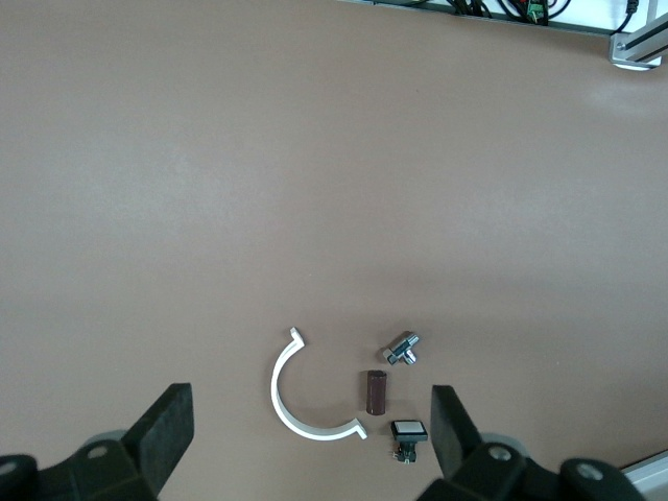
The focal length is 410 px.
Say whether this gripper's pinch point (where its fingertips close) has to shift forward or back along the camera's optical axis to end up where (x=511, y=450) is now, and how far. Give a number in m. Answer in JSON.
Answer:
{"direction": "back", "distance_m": 0.059}

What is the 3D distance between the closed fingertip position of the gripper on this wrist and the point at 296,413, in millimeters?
491

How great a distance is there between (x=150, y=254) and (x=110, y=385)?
0.669 feet

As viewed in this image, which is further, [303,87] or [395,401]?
[395,401]

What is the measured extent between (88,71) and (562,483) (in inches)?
27.08

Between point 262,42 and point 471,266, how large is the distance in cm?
45.6

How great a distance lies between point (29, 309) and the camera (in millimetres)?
573

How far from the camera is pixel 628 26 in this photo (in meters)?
0.633

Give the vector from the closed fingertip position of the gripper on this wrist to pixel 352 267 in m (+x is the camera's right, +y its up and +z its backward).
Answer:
(0.033, 0.043, -0.448)

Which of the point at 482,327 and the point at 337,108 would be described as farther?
the point at 482,327

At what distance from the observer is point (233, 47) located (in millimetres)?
576

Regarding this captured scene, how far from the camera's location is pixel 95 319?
0.582 m

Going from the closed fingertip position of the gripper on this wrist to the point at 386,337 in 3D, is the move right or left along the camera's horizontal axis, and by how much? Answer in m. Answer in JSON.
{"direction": "right", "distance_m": 0.086}

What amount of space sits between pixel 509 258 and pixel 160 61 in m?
0.596

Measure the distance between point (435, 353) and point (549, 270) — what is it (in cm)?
22.5

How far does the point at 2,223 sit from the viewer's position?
22.14 inches

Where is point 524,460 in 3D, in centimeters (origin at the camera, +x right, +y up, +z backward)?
(4.8, -5.3, -10.3)

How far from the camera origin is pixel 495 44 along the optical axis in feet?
2.003

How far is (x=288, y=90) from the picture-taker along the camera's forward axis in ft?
1.924

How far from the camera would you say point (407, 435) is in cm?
60.6

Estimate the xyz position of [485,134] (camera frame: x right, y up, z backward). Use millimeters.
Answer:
(228, 185, -618)

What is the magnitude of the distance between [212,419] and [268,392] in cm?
9.3

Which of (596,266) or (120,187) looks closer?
(120,187)

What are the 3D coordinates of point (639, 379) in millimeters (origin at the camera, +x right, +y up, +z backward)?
(504, -208, -669)

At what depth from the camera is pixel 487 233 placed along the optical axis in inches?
24.73
